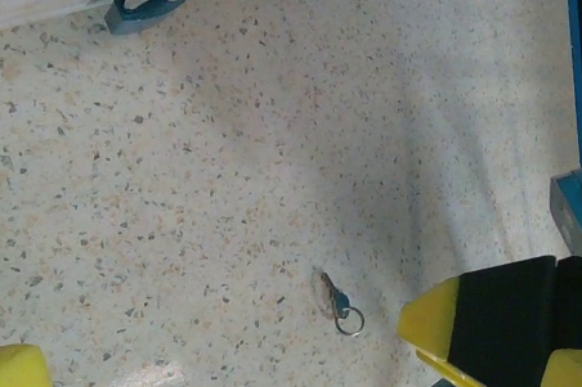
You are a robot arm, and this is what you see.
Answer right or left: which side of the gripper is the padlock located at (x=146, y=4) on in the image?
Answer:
Left.
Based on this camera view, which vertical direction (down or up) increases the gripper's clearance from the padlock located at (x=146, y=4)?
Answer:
Down.
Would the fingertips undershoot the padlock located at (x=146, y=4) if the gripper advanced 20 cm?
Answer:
No.
